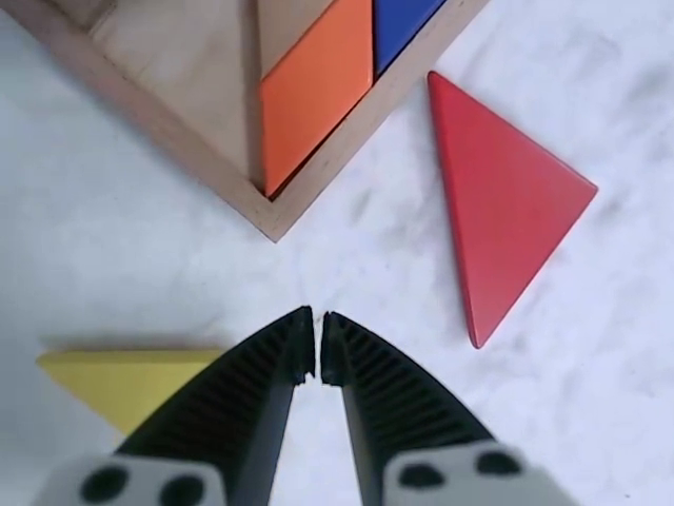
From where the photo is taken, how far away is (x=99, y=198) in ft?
0.531

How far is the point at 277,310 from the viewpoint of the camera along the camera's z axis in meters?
0.174

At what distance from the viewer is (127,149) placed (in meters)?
0.159

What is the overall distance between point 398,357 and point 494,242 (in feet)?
0.240

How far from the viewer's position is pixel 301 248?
0.169 m

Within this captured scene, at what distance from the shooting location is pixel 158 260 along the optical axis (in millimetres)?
168

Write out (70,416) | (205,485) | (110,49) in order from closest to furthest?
1. (205,485)
2. (110,49)
3. (70,416)

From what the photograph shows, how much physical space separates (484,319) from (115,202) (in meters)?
0.135

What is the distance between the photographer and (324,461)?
0.188 m

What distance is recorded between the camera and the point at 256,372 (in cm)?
10.4

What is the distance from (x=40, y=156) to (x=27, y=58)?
0.101ft

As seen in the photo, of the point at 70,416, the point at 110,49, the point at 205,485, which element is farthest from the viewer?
the point at 70,416

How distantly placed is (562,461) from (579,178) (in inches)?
4.54

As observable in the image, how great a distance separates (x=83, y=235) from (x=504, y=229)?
0.145 m

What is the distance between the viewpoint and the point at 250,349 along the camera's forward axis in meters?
0.113

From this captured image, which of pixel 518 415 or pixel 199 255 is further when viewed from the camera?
pixel 518 415

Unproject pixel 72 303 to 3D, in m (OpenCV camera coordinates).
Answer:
(-0.097, 0.018, 0.169)

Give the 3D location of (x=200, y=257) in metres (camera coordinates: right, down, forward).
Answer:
(-0.052, 0.002, 0.168)

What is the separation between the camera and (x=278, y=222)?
159 millimetres

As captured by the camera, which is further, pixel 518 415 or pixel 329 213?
pixel 518 415

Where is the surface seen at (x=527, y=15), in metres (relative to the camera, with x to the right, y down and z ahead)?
(0.060, -0.079, 0.158)

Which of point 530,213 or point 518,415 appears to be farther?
point 518,415

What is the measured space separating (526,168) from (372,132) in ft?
0.176
